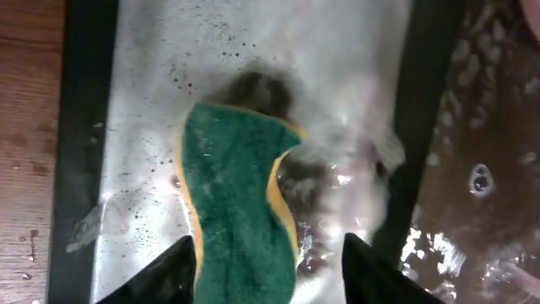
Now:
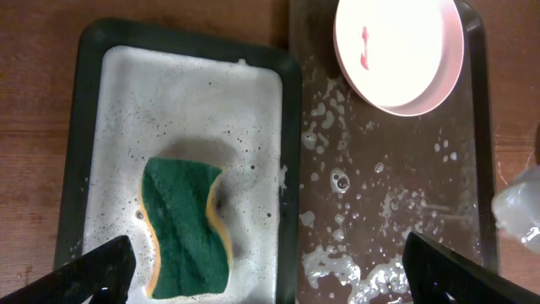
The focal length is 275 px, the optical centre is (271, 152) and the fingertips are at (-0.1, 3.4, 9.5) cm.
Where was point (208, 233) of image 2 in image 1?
[273, 229]
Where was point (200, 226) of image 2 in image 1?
[262, 218]
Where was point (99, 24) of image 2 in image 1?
out of view
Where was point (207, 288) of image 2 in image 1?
[262, 299]
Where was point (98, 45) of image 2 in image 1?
out of view
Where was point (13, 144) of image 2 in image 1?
[1, 58]
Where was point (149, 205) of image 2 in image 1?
[192, 177]
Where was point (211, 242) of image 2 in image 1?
[275, 242]
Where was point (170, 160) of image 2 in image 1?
[228, 109]
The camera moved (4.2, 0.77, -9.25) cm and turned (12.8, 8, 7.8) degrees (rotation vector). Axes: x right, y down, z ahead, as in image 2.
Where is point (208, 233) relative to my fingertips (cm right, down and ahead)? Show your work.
Match in image 1: (273, 229)
Lens distortion: small
Without the rotation = (273, 229) rotated by (-12.8, -8, -7.8) degrees = (249, 303)
Parallax in y = 303 - 233 = 70 px
Pixels from centre = 303 - 152 = 151 px
Depth = (focal length × move down - pixels from centre × move ahead) / parallax = (275 × 0.77 - 151 × (-9.25)) / 70 = (211.75 - (-1396.75)) / 70 = 1608.5 / 70 = 23.0 cm
Right of the camera = (x - centre x) × depth / focal length = (208 - 271) × 23.0 / 275 = -5.3 cm
Down from the camera = (y - centre y) × depth / focal length = (233 - 152) × 23.0 / 275 = 6.8 cm
Offset = (right, down, depth) - fingertips = (-5.3, 6.8, 23.0) - (-0.1, 3.4, 9.5) = (-5.2, 3.4, 13.5) cm
Between the fingers? no
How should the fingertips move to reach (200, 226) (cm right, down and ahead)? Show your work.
Match in image 1: (262, 218)
Lens distortion: small
Without the rotation = (262, 218) rotated by (-12.8, -8, -7.8) degrees = (235, 293)
Parallax in y = 293 - 226 = 67 px
Pixels from centre = 293 - 152 = 141 px
Depth = (focal length × move down - pixels from centre × move ahead) / parallax = (275 × 0.77 - 141 × (-9.25)) / 67 = (211.75 - (-1304.25)) / 67 = 1516 / 67 = 22.6 cm
Right of the camera = (x - centre x) × depth / focal length = (200 - 271) × 22.6 / 275 = -5.8 cm
Down from the camera = (y - centre y) × depth / focal length = (226 - 152) × 22.6 / 275 = 6.1 cm
Offset = (right, down, depth) - fingertips = (-5.8, 6.1, 22.6) - (-0.1, 3.4, 9.5) = (-5.7, 2.7, 13.1) cm
Between the fingers? no
